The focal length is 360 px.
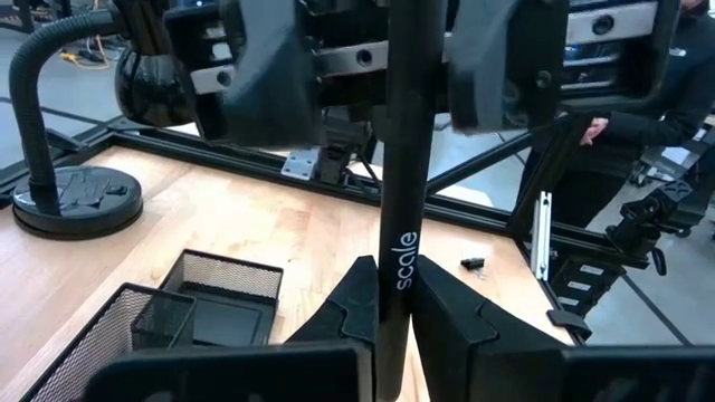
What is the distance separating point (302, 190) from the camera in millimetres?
637

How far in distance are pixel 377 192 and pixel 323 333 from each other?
595 millimetres

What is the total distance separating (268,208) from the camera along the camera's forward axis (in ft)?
1.845

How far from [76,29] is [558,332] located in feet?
2.184

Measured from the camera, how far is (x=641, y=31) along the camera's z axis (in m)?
0.114

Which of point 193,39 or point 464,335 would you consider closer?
point 464,335

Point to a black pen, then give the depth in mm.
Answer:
[397, 201], 87 mm

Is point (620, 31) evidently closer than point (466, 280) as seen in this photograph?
Yes

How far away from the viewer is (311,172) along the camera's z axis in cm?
64.7

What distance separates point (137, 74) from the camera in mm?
420

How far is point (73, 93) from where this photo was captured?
8.881 feet

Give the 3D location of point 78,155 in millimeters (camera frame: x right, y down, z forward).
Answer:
(-411, -72, 524)

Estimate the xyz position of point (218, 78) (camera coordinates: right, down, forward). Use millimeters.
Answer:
(-58, -51, 147)

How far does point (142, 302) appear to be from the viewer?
26.2 centimetres

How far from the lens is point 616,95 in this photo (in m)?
0.125

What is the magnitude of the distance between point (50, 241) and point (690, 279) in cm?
343.9

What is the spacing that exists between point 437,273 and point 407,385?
0.313 meters

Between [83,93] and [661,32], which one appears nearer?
[661,32]

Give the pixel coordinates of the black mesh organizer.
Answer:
(168, 304)
